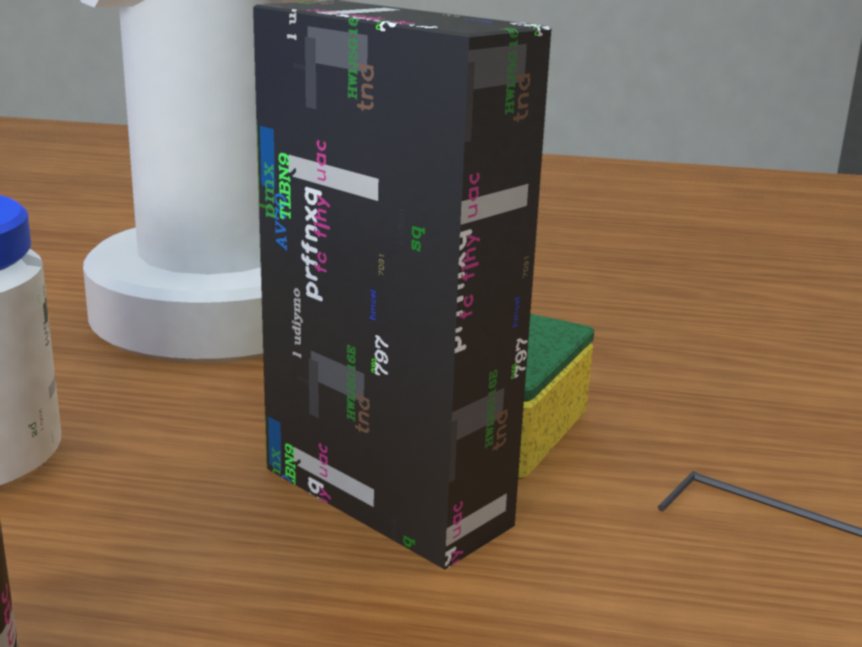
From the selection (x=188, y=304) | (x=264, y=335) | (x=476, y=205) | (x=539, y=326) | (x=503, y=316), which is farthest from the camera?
(x=188, y=304)

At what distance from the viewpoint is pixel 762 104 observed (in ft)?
10.447

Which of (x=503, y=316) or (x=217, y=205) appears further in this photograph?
(x=217, y=205)

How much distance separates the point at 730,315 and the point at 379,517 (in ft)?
0.912

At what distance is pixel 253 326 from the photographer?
0.469 meters

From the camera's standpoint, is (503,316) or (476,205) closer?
(476,205)

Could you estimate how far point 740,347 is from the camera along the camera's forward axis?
51.1cm

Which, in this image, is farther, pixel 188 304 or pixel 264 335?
pixel 188 304

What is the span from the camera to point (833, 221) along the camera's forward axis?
0.727 m

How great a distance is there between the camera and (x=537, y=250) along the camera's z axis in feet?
2.113

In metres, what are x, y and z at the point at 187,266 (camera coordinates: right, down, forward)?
(-0.112, -0.026, 0.479)

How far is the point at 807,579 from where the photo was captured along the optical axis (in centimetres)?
33.4

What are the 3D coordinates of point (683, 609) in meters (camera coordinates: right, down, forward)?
(0.077, 0.087, 0.318)

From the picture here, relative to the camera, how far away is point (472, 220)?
11.49 inches

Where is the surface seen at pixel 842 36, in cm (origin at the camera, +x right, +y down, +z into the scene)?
(120.9, -84.3, 306.6)

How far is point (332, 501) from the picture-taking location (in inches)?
14.29

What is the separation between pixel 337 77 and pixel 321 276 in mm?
64

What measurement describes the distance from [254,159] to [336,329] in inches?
6.36

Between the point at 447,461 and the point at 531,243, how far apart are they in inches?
2.79

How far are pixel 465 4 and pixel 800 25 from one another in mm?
1009

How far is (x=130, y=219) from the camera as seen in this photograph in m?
0.677

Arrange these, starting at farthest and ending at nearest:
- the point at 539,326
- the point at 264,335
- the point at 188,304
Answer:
the point at 188,304, the point at 539,326, the point at 264,335

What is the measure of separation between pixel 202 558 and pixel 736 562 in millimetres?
173
